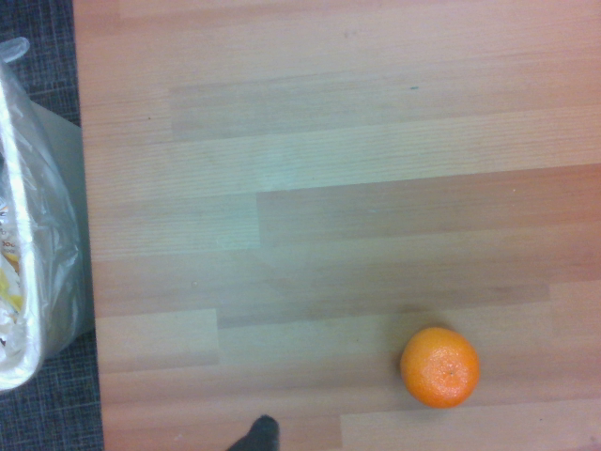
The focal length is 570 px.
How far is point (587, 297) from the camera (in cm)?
37.5
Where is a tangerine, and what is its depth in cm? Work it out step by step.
Location: (440, 367)
Opposite edges: (406, 347), (474, 388)
Apparent size = sqrt((474 - 406)^2 + (388 - 347)^2) = 79 px
Physical size ≈ 4.6 cm
Depth = focal length * physical size / apparent size = 570 * 4.6 / 79 = 33.2 cm
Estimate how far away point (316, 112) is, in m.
0.380
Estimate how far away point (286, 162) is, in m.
0.380
